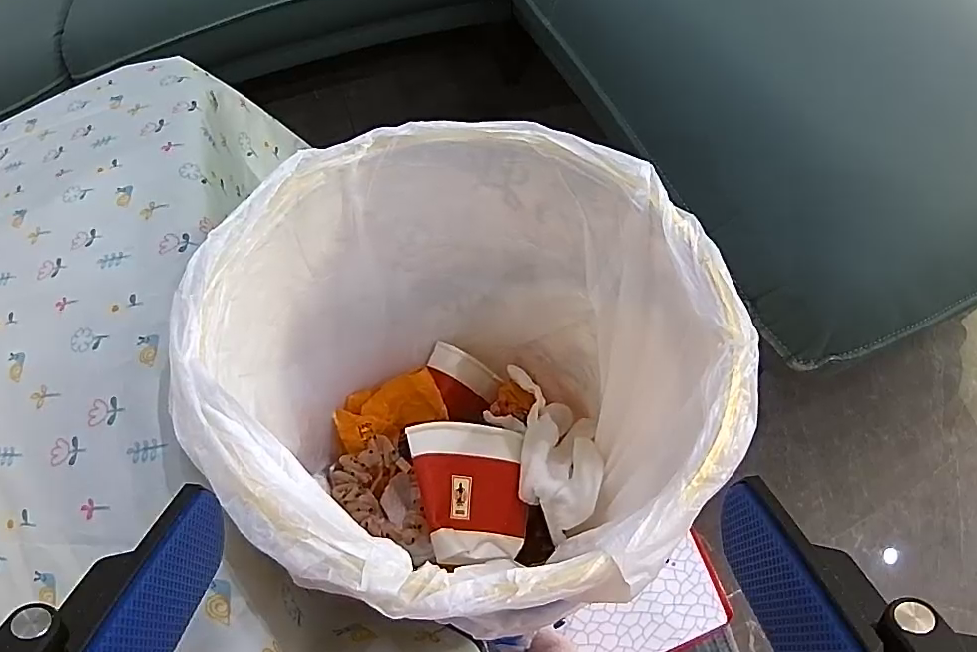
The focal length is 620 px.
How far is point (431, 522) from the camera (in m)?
0.37
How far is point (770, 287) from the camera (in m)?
0.44
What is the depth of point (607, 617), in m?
0.42
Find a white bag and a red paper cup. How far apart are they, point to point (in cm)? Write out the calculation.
White bag: at (522, 245), depth ≈ 38.3 cm
Red paper cup: at (467, 465), depth ≈ 38.1 cm
Difference across the image ≈ 14.2 cm
Depth difference = 38.3 - 38.1 = 0.2 cm
Distance = sqrt(difference across the image^2 + depth difference^2) = sqrt(14.2^2 + 0.2^2) = 14.2 cm
